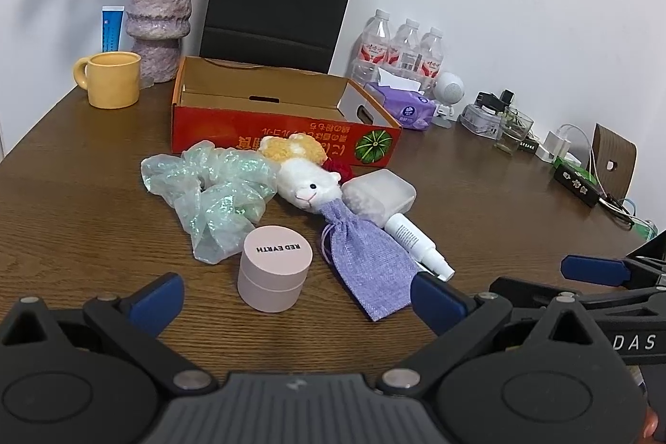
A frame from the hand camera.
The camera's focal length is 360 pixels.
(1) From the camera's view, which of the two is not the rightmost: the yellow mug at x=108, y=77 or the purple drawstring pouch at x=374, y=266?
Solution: The yellow mug.
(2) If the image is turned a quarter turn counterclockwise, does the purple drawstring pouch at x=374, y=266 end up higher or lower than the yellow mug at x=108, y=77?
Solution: Higher.
